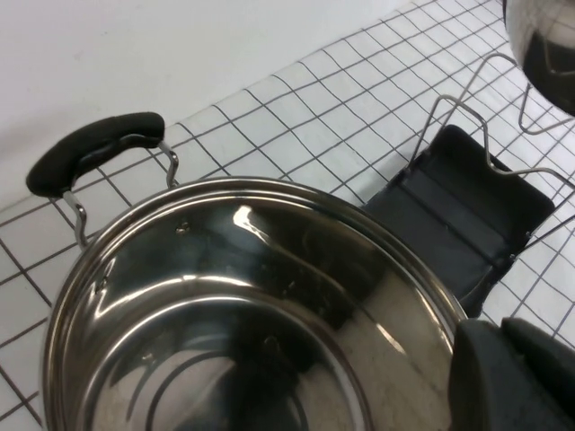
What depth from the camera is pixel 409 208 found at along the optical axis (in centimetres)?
52.7

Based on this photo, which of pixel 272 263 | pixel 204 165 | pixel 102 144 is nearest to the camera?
pixel 102 144

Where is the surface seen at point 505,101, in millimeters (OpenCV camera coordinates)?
(290, -159, 717)

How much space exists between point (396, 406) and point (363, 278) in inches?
3.16

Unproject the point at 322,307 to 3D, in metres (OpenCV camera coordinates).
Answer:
(0.027, 0.058, 0.372)

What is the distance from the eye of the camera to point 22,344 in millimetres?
360

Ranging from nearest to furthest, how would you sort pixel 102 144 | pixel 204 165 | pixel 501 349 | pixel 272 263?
pixel 501 349 < pixel 102 144 < pixel 272 263 < pixel 204 165

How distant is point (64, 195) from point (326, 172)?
316 millimetres

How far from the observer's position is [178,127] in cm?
51.6

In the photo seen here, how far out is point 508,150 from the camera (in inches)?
25.36

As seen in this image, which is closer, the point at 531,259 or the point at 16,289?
the point at 16,289

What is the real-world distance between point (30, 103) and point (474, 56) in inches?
24.11

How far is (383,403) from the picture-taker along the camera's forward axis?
34.6 cm

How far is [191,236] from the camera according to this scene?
34.1 centimetres

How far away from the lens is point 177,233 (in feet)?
1.09

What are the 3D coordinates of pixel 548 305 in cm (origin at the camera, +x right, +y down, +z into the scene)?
(24.6, 7.7, 51.0)

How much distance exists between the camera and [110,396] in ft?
1.07

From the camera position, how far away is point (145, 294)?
13.39 inches

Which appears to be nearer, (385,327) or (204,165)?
(385,327)

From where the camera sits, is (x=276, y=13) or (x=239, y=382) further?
(x=276, y=13)

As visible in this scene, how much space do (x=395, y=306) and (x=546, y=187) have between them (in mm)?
374

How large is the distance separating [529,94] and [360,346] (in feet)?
1.76

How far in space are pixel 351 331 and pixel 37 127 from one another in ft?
0.89
